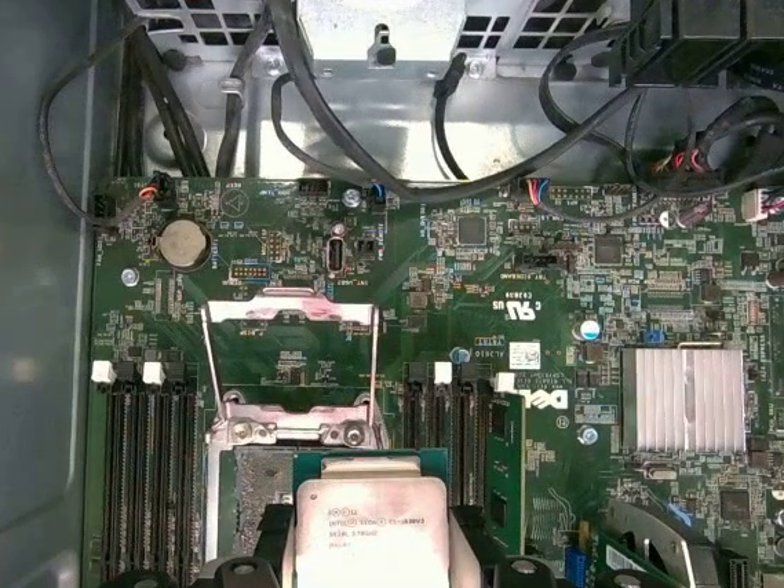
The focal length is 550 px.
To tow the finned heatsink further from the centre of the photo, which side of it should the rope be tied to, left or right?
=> Right
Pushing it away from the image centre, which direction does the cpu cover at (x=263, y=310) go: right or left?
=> Left
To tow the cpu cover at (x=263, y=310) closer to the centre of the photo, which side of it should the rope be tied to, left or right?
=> Right
